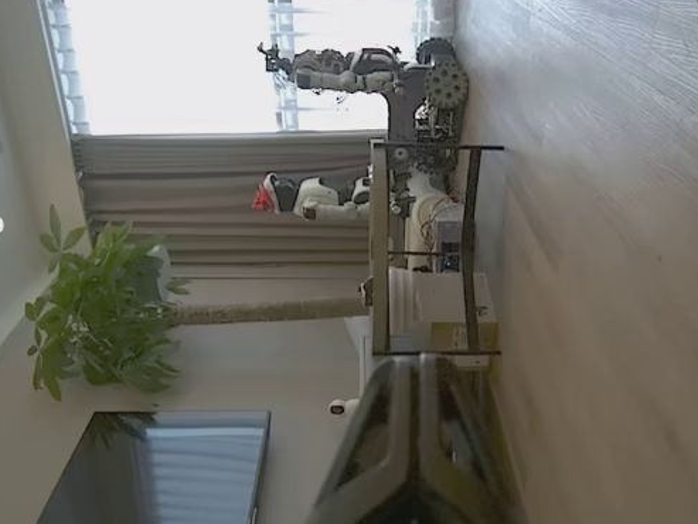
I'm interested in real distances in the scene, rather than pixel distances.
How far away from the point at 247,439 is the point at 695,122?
2651 mm

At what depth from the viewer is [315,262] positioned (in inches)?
167.99

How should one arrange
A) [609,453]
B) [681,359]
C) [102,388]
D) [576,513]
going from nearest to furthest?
[681,359] < [609,453] < [576,513] < [102,388]

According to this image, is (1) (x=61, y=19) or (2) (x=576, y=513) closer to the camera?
(2) (x=576, y=513)

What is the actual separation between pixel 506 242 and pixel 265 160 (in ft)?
6.577

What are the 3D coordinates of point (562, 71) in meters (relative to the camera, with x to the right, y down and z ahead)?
(0.539, -0.479, 1.733)

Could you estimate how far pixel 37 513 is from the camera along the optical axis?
10.512ft

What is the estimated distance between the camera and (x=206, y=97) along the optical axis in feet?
13.692

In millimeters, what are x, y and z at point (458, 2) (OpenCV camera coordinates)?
(559, -1326, 3556)

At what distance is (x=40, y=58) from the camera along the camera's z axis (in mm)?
4066

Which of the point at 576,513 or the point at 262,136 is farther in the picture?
the point at 262,136

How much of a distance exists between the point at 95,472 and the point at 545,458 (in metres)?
2.163

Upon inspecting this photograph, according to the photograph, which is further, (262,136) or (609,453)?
(262,136)

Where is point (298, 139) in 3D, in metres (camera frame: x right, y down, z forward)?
(-0.284, -0.694, 4.041)

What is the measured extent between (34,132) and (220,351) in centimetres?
172.2

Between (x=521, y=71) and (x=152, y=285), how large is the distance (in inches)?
90.99

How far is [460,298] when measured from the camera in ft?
8.621

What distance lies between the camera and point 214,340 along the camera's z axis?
3.995 meters

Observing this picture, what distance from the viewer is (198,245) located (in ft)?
14.289

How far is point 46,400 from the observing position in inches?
149.45

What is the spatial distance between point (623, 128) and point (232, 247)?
3.239 meters

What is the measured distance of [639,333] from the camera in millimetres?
1260

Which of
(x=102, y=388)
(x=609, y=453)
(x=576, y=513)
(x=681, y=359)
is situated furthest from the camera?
(x=102, y=388)
